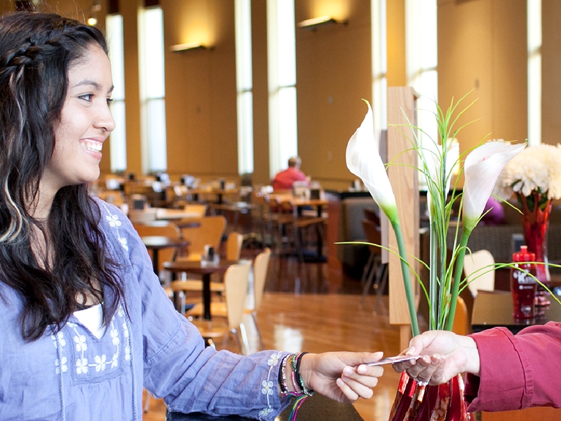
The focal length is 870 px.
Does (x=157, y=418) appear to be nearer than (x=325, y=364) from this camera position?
No

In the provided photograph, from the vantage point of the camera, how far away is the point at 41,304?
125cm

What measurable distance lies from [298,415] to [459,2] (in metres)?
9.20

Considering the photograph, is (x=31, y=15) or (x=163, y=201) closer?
(x=31, y=15)

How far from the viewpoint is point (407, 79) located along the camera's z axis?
11.3m

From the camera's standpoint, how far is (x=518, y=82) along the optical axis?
28.0 feet

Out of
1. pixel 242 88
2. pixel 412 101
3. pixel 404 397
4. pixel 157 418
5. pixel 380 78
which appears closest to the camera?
pixel 404 397

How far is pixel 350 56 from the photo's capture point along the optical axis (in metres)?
13.7

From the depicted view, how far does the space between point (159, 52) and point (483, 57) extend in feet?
35.4

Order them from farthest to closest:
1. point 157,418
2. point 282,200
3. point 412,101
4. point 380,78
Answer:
point 380,78
point 282,200
point 157,418
point 412,101

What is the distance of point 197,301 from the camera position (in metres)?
7.05

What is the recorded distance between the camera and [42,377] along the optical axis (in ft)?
4.12

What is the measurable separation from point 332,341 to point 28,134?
194 inches

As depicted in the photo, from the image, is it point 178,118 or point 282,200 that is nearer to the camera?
point 282,200

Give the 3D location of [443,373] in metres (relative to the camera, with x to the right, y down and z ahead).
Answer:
(0.24, 0.24, 1.25)

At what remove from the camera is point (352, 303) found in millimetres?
7597

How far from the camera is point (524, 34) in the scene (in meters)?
8.28

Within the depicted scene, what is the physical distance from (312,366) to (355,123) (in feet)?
40.0

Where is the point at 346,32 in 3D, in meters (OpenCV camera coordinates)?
(1.05, -2.80, 13.72)

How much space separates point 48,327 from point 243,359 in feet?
1.31

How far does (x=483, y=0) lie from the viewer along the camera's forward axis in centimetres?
928

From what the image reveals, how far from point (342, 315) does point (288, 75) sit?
9.29 metres

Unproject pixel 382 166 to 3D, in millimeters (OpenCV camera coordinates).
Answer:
(142, -61, 1205)
